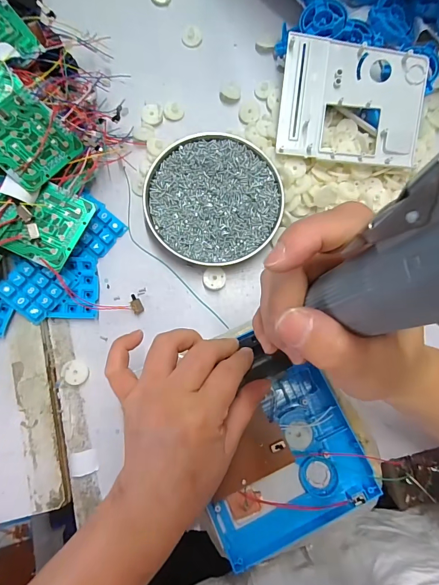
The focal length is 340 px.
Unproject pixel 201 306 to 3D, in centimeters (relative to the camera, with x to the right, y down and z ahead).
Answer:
(-1.8, 1.4, 34.3)

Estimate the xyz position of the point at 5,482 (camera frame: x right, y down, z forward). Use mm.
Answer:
(-188, 167, 297)

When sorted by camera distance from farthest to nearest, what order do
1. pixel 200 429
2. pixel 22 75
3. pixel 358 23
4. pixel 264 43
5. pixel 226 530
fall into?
pixel 264 43, pixel 358 23, pixel 22 75, pixel 226 530, pixel 200 429

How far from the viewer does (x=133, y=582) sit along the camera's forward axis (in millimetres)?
217

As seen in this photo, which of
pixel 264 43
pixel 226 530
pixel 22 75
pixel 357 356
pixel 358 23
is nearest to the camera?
pixel 357 356

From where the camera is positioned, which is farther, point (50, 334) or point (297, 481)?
point (50, 334)

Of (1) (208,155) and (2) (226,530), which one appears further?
(1) (208,155)

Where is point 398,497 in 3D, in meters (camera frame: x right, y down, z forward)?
(0.408, 0.466, 0.768)

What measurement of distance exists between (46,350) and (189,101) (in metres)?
0.306

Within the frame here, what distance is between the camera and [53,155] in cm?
31.2

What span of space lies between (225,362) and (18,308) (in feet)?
0.683

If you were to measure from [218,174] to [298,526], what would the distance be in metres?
0.327

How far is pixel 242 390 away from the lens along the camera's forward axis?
0.852 feet

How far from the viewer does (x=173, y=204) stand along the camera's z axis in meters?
0.346

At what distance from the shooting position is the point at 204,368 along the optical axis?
228 mm

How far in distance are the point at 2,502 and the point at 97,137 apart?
1.126 feet

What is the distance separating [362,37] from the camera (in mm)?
360

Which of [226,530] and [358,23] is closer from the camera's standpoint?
[226,530]

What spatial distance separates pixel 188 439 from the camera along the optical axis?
205 millimetres

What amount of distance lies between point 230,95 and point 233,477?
386 millimetres

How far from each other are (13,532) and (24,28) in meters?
0.728

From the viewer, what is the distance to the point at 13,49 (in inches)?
12.20

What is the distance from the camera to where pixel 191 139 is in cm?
34.9
